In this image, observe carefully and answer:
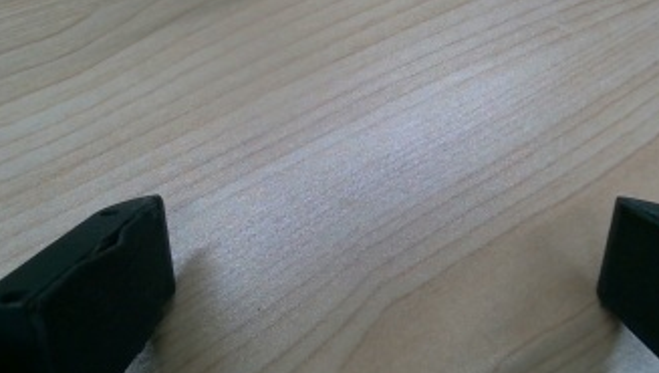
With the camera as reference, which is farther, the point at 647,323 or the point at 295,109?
the point at 295,109

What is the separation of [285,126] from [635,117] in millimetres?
96

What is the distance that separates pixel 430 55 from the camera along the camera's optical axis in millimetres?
128

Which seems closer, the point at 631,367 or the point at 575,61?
the point at 631,367

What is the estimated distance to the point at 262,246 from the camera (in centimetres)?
10.3

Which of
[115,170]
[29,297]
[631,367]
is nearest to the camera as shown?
[29,297]

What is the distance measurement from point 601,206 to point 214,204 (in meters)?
0.10

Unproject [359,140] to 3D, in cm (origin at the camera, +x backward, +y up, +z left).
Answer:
(-11.5, 1.2, -0.8)

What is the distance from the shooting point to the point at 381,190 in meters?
0.11

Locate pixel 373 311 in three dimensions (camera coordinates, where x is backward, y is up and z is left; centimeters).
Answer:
(-9.6, -2.7, -1.0)

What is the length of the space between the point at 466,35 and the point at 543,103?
0.102ft

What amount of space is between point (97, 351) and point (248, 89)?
0.256ft

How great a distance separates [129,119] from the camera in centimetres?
11.9

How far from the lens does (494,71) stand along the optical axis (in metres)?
0.12

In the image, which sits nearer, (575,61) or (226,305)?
(226,305)

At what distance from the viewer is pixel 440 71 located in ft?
0.41

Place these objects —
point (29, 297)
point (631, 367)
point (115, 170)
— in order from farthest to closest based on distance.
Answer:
point (115, 170)
point (631, 367)
point (29, 297)

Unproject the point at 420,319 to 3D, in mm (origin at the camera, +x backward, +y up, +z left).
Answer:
(-95, -29, -20)

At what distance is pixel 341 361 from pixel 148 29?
0.364 feet

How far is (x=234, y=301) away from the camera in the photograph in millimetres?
97

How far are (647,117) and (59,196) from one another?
0.16m

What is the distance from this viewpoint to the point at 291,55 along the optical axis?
0.421ft

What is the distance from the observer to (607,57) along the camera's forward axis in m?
0.13
